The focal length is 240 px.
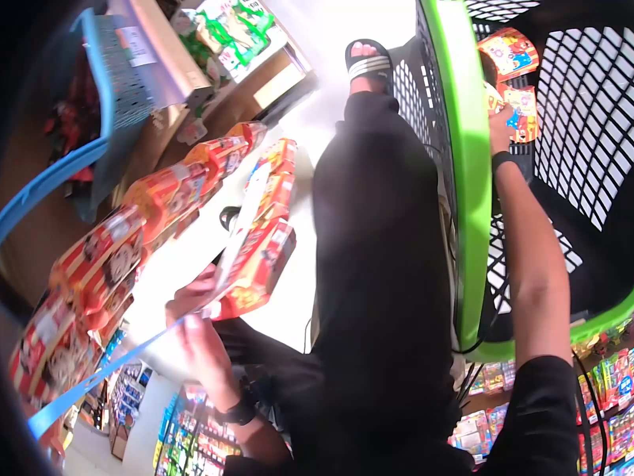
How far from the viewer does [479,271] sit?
172 mm

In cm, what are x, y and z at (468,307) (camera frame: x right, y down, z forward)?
(14.4, 6.7, 19.5)

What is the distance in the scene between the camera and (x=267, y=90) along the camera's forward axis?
491 millimetres

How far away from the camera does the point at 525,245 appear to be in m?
0.191

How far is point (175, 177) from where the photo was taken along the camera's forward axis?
0.901ft

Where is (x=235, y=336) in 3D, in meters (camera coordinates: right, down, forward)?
(-0.192, 0.213, 0.494)

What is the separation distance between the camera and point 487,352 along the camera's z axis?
0.735ft

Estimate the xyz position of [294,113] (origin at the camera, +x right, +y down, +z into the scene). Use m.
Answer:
(-0.078, -0.354, 0.634)

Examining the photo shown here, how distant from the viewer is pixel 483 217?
14.4 centimetres

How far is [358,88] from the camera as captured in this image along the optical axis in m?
0.480

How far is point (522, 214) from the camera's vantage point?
20.4 cm

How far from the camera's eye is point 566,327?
0.123 metres
